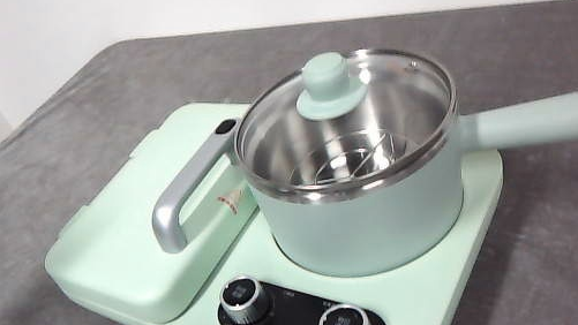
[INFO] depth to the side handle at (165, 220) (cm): 41
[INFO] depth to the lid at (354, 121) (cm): 34
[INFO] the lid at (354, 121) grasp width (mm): 97
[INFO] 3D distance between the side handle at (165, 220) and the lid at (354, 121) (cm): 16
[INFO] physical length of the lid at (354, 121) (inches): 6
